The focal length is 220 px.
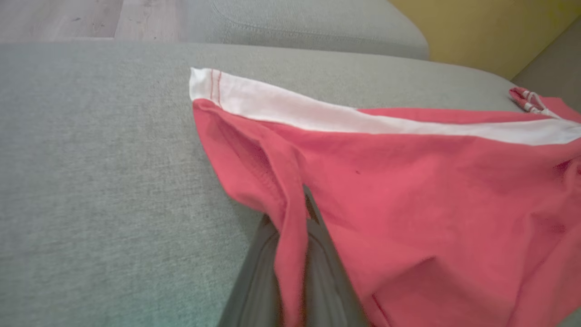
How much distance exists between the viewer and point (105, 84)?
0.154 meters

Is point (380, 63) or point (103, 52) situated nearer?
point (103, 52)

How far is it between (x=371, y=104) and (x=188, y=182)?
17.3 centimetres

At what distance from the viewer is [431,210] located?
130 mm

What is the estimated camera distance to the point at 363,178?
139mm

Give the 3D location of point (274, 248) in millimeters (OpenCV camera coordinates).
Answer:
(-5, 24, 70)

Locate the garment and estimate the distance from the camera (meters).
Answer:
[408, 182], 0.137 meters

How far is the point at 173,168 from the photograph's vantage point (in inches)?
4.88

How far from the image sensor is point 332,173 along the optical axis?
13.6 cm

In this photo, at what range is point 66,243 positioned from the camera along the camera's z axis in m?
0.092

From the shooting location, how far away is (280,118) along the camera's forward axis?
0.482ft

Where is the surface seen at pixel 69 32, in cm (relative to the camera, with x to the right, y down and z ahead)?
(-80.8, -51.7, 75.2)

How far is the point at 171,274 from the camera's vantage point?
0.095 metres

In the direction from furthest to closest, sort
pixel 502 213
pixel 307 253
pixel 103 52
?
pixel 103 52 → pixel 502 213 → pixel 307 253

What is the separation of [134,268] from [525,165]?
0.803ft

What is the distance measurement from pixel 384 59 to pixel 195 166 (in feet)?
0.989

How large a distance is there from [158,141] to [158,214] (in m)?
0.049

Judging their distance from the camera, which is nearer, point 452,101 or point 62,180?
point 62,180
